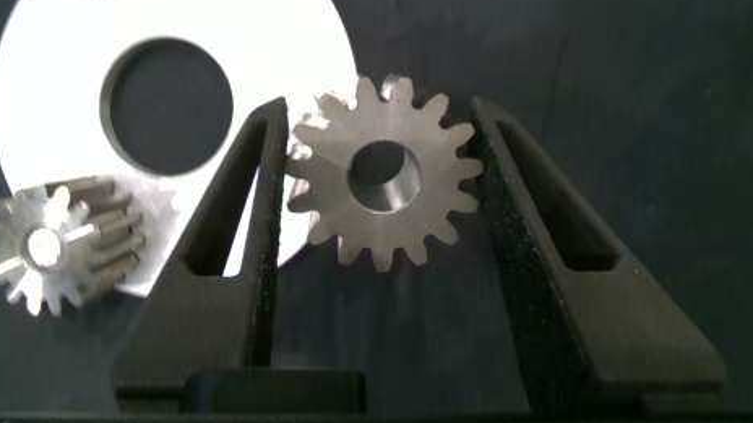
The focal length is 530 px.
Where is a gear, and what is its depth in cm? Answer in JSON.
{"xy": [383, 216], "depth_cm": 11.0}
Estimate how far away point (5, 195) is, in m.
0.21
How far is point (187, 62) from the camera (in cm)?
19.2
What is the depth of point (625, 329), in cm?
6.8
